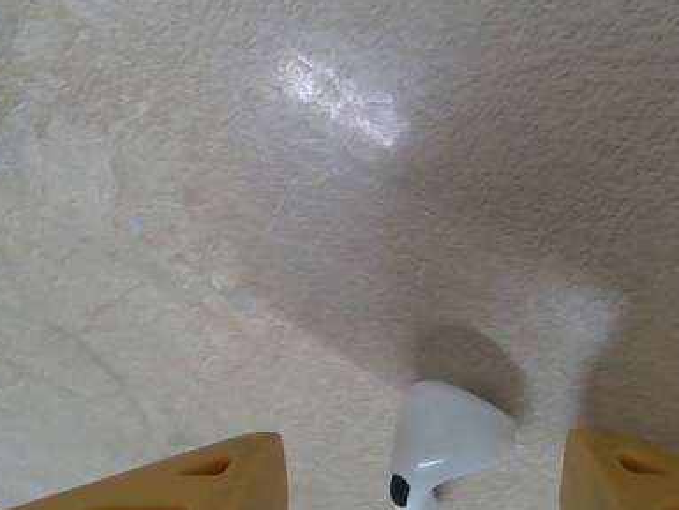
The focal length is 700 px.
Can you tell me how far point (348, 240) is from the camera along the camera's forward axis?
9.8 centimetres

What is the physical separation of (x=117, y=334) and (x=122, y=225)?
0.025 meters

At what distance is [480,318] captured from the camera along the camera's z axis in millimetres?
94

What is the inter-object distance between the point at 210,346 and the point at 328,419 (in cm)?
2.4

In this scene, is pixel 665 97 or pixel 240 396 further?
pixel 240 396

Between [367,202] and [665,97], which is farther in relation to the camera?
[367,202]

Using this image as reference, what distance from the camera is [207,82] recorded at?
96 mm

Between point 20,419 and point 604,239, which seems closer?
point 604,239

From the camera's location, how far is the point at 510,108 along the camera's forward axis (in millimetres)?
78

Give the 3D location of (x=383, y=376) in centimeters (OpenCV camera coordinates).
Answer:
(0.7, 1.9, 10.8)

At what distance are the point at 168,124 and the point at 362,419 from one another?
55 millimetres

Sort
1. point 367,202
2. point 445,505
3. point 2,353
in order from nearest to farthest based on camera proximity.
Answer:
point 367,202 → point 445,505 → point 2,353

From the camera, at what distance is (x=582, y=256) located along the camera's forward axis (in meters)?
0.082

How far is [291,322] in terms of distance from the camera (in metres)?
0.111

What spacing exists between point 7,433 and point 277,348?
9.1 cm

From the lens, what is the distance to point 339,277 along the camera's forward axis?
0.102m

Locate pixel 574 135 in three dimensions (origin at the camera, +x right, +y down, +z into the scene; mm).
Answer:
(26, -14, 75)

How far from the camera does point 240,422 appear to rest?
13.0 cm

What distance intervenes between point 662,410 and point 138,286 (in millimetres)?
86

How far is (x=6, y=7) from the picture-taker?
10.7 cm

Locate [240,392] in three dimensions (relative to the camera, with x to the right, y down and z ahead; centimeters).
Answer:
(-1.7, 2.4, 12.6)

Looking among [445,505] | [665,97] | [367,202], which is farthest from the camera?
[445,505]
